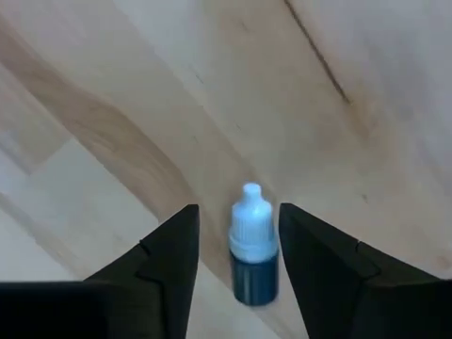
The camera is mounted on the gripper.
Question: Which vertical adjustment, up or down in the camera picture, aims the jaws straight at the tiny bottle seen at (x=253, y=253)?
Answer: down

